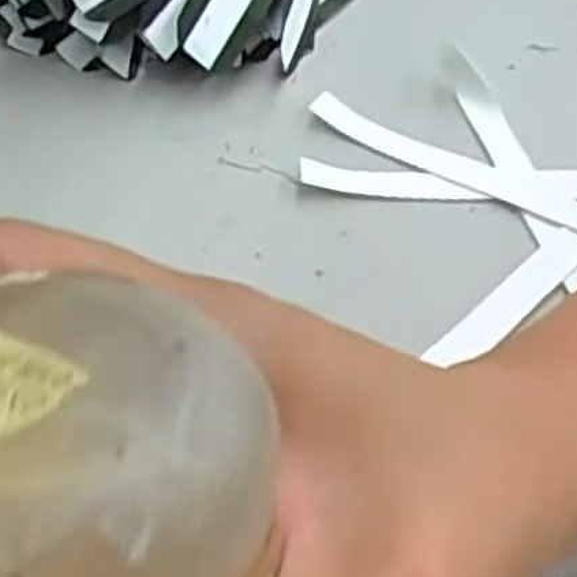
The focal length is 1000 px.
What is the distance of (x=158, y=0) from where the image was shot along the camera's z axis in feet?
1.34

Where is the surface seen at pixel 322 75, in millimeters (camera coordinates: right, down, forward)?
(15, -93, 437)

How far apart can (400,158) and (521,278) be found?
0.07 m

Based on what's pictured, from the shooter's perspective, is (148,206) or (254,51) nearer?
(148,206)

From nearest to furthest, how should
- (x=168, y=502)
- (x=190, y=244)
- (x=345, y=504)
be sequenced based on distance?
1. (x=168, y=502)
2. (x=345, y=504)
3. (x=190, y=244)

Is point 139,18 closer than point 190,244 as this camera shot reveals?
No

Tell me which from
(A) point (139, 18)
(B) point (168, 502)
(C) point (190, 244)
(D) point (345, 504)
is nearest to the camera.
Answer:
(B) point (168, 502)

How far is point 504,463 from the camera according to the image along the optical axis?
0.18 metres

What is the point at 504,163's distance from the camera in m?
0.41

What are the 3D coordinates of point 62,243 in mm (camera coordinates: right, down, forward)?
(-37, -7, 163)

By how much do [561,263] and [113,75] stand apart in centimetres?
19.8

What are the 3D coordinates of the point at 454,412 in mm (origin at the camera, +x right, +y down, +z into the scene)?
(28, 21, 177)

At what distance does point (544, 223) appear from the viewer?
0.39m

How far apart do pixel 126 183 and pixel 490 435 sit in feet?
0.78

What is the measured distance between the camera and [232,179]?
392mm

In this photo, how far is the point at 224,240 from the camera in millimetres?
369

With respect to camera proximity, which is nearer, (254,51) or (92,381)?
(92,381)

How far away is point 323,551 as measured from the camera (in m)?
0.15

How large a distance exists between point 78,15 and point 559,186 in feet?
0.67

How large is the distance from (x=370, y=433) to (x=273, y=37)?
31.3 cm

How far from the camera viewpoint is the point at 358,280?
368 millimetres

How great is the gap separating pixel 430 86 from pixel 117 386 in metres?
0.34

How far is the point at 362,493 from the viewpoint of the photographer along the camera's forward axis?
16.1 cm
